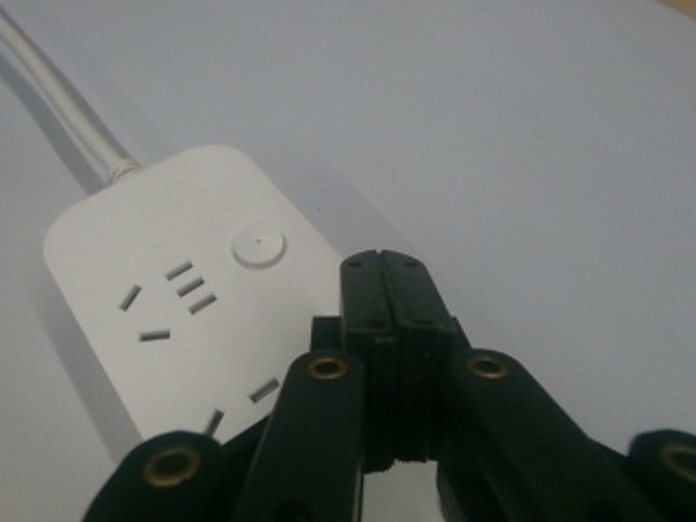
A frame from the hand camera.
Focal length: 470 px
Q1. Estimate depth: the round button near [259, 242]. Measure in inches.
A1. 5.3

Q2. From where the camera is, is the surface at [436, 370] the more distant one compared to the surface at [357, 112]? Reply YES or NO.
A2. NO

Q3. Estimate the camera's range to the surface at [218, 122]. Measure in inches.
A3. 8.0

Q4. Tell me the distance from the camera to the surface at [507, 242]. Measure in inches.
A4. 7.2

